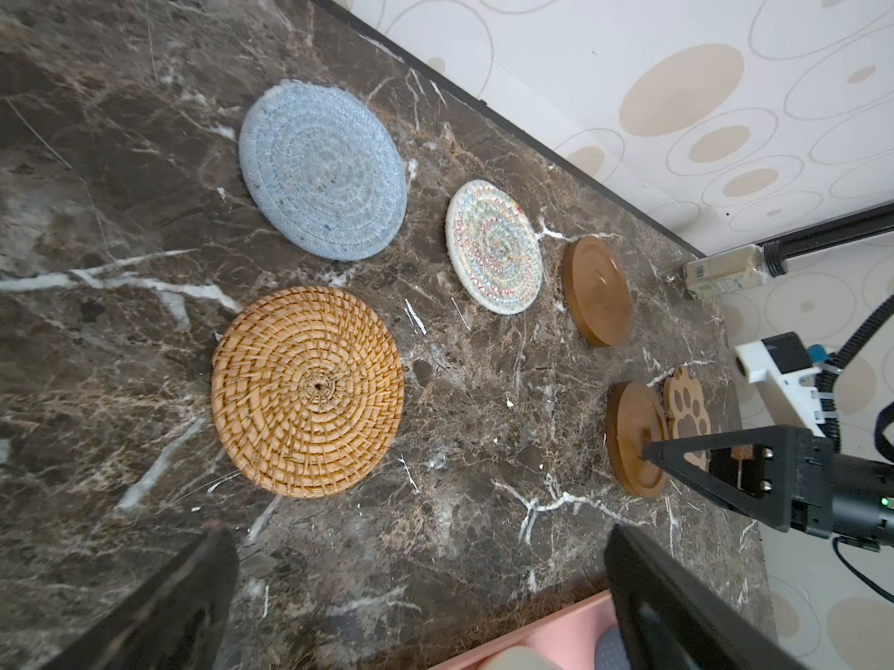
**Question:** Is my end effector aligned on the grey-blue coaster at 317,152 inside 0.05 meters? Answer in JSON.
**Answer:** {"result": false}

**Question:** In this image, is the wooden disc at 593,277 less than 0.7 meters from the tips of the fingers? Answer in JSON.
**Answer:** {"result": true}

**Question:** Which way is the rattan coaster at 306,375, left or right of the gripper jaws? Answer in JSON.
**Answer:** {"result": "left"}

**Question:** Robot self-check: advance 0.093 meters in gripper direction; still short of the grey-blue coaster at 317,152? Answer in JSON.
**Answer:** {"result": true}

